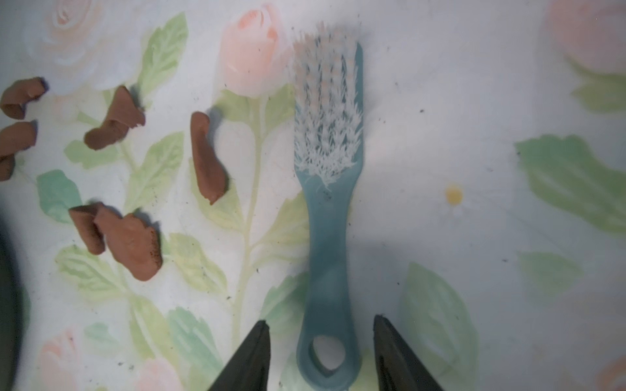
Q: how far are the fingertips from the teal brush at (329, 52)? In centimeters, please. around 12.8cm
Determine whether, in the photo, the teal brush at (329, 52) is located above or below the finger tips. above
